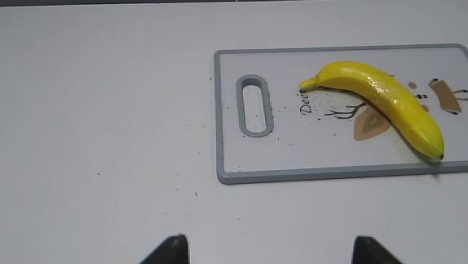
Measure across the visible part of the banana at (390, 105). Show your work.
Real size ~ 16.0 cm
Opposite edges: (321, 69), (441, 133)
Size in pixels = sqrt((441 - 321)**2 + (133 - 69)**2) = 136 px
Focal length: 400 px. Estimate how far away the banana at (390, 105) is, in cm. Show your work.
Depth = focal length * real size / size in pixels = 400 * 16.0 / 136 = 47.1 cm
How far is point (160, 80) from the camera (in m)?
0.512
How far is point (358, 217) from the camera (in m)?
0.395
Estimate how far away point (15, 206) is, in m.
0.388
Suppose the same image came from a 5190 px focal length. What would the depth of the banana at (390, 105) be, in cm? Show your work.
Depth = focal length * real size / size in pixels = 5190 * 16.0 / 136 = 610.6 cm
